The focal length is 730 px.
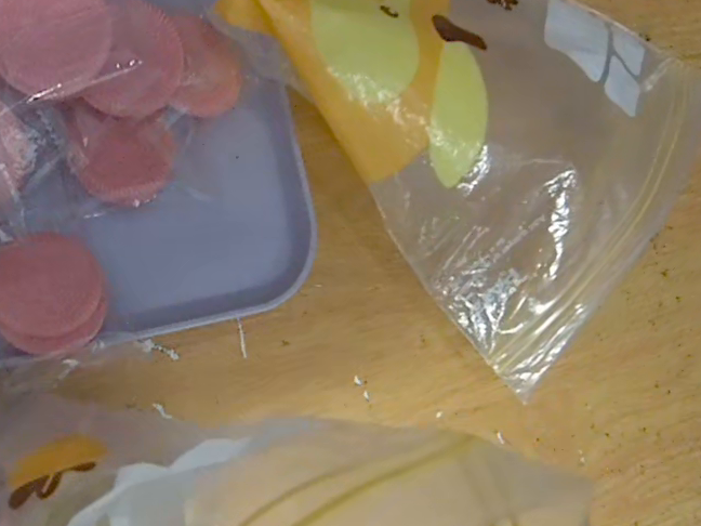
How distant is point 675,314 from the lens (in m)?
0.44

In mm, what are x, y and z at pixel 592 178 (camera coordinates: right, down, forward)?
(91, -29, 341)

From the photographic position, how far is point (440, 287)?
33.0 cm

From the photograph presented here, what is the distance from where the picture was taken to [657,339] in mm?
431

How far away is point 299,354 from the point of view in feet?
1.04

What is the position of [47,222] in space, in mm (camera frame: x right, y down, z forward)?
(-114, -15, 259)

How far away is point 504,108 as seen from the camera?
0.32 metres

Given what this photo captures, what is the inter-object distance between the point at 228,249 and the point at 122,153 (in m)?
0.06

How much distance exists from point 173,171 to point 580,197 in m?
0.17

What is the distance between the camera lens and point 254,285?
307mm

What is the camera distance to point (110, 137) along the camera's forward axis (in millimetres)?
269

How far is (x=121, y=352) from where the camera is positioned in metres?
0.27

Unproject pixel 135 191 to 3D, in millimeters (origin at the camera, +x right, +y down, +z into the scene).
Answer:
(-83, -26, 276)

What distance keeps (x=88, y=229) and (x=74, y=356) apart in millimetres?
48

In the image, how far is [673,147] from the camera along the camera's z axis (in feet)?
1.22
